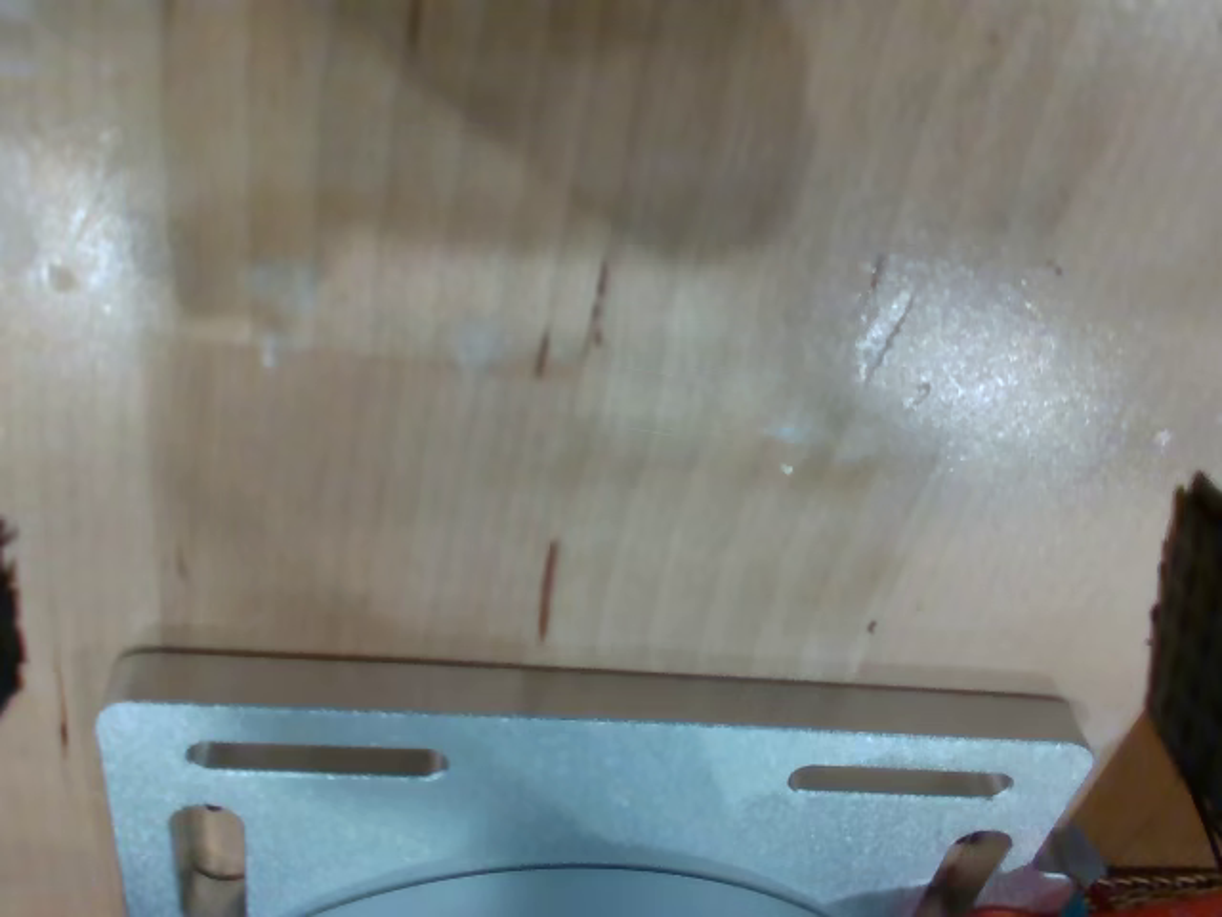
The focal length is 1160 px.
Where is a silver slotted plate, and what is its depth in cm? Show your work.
Position in the image: (594, 767)
Edges: (105, 782), (1081, 782)
Apparent size = 1081 - 105 = 976 px
Actual size: about 10.9 cm
Depth = focal length * actual size / apparent size = 1160 * 10.9 / 976 = 13.0 cm
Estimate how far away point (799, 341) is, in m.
0.106
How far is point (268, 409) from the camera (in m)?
0.105
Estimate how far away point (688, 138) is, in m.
0.094
